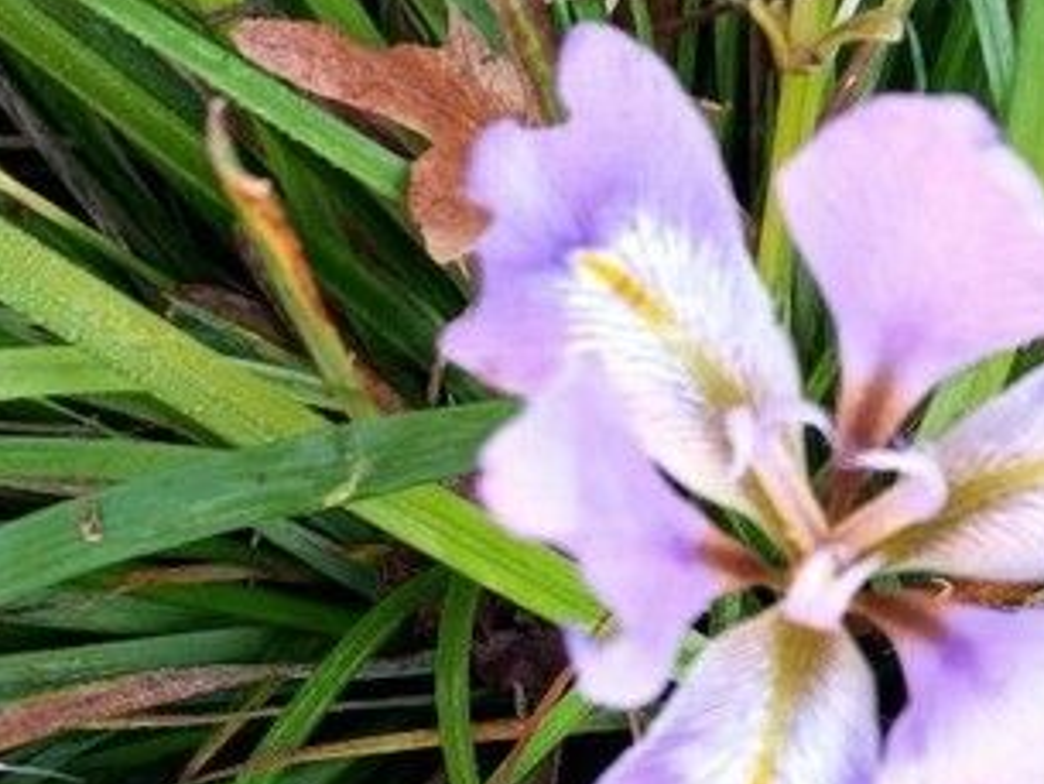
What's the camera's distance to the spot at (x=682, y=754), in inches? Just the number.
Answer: 9.0
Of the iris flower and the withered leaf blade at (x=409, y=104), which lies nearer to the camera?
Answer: iris flower
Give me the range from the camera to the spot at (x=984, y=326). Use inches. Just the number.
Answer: 9.0
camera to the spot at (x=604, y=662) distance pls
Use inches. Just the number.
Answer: 8.2
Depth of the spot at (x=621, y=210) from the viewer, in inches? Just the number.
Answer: 9.2
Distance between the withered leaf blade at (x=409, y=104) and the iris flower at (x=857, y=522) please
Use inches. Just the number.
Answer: 2.7
